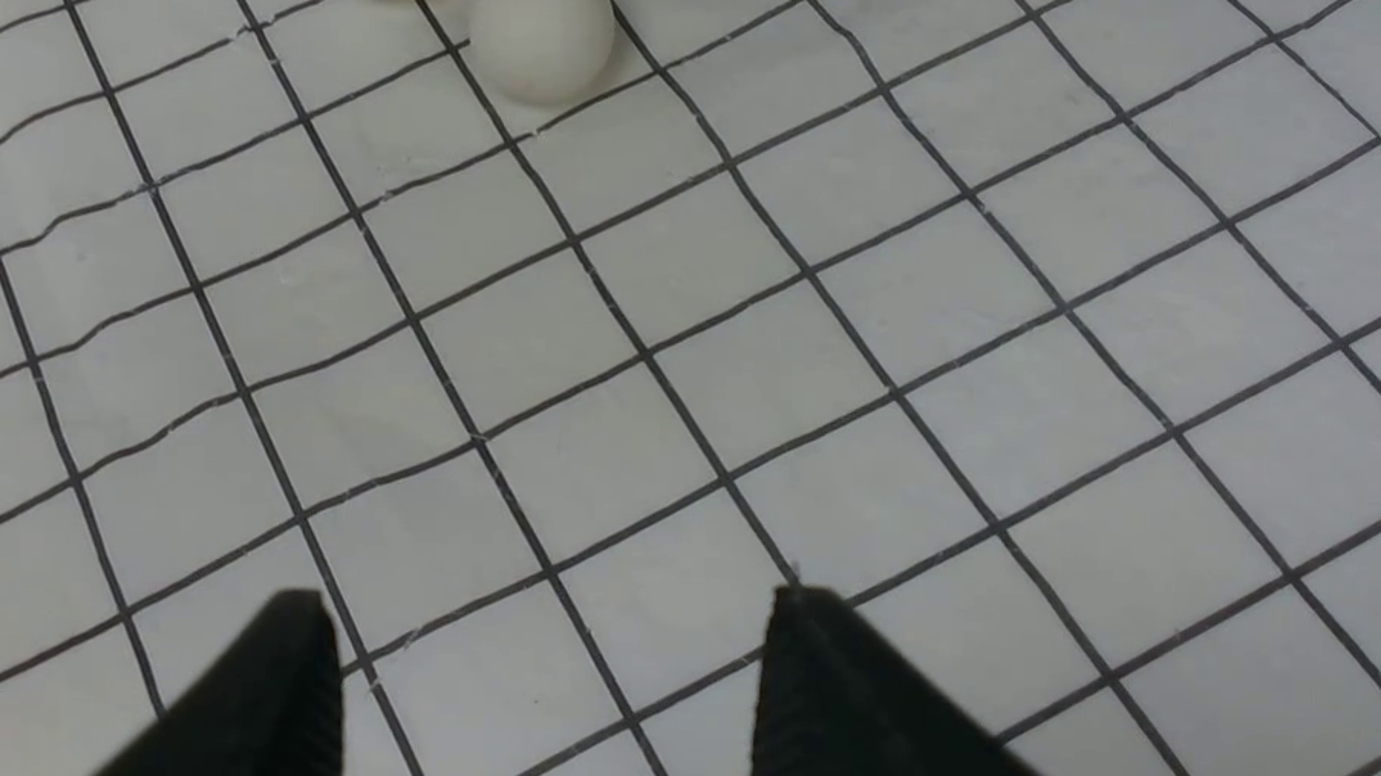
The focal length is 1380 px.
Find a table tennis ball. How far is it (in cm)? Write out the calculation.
Position in the image: (541, 13)
Edge pixels: (470, 29), (616, 29)
Size in the image = 616 - 470 = 146 px
Actual size ≈ 4.0 cm
Depth = focal length · actual size / size in the image = 1380 · 4.0 / 146 = 37.8 cm
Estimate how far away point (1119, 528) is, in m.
0.321
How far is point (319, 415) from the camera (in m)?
0.356
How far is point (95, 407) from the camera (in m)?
0.365
